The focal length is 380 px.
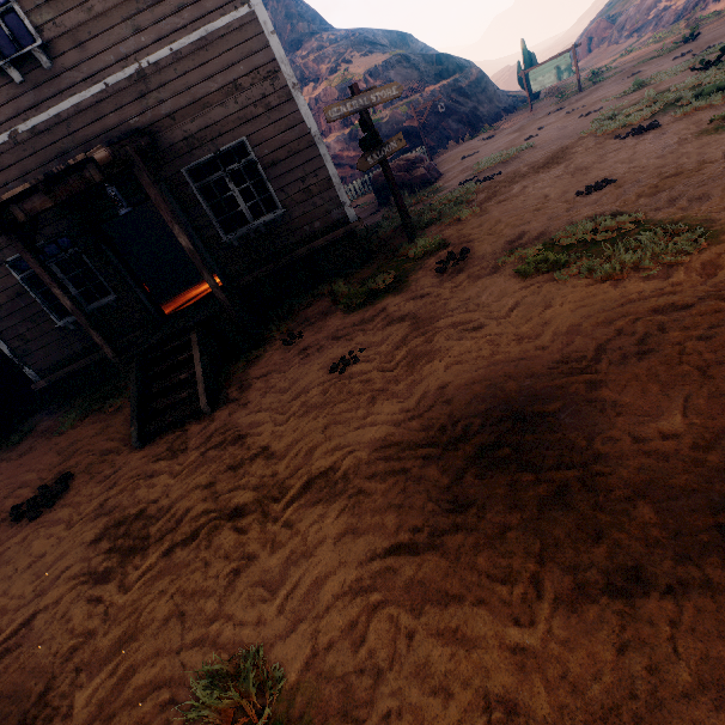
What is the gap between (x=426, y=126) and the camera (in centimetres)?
2337

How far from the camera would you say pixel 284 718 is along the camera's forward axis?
1958mm

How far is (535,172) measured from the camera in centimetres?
919

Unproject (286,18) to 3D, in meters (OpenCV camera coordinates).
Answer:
(-8.04, -36.50, 39.99)

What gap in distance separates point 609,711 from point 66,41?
33.9 ft

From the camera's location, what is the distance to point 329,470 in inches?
134

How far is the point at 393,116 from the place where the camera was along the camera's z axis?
23.7 metres

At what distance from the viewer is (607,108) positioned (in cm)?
1211

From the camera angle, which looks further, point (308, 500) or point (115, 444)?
point (115, 444)

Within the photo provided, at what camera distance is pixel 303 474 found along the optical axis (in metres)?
3.49

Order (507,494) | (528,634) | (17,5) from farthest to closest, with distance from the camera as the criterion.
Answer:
(17,5), (507,494), (528,634)

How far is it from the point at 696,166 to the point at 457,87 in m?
25.0

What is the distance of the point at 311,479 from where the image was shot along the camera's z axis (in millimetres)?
3417

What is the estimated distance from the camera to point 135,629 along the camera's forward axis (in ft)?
9.41

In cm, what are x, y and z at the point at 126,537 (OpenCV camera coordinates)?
(-238, 176, 392)

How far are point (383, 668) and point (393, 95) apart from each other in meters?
8.88

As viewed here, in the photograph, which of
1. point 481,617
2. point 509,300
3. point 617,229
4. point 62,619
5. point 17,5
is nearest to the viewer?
point 481,617

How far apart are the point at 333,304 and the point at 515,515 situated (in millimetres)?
5794

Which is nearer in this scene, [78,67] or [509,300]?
[509,300]

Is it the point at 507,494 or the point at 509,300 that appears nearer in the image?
the point at 507,494

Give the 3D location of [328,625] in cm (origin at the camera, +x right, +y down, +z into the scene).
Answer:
(-20, 151, 223)

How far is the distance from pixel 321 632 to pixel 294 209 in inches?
301

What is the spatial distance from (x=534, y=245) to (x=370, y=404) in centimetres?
377
